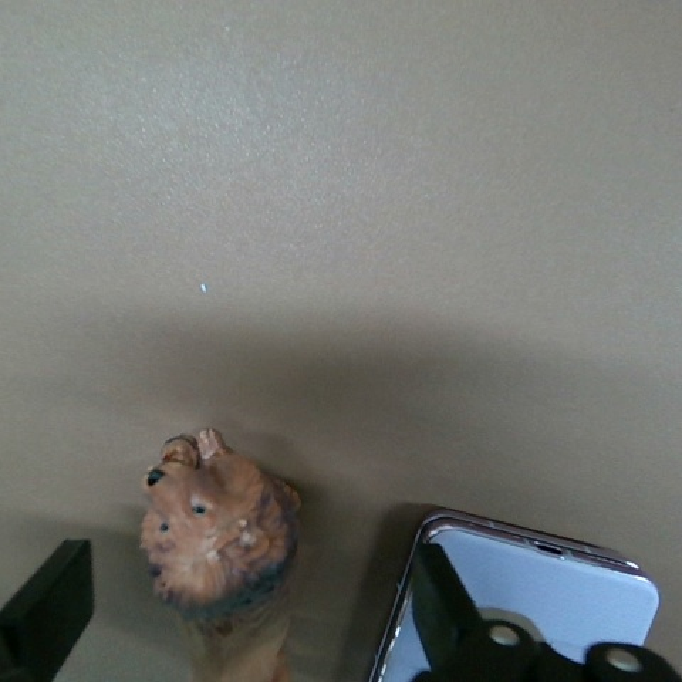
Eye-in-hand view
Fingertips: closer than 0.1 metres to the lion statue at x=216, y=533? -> yes
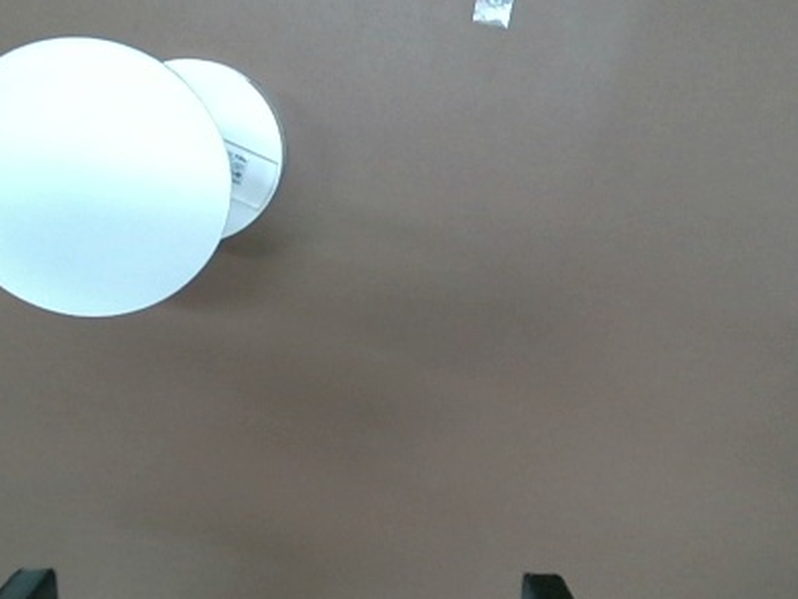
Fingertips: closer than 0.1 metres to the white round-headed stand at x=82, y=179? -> no
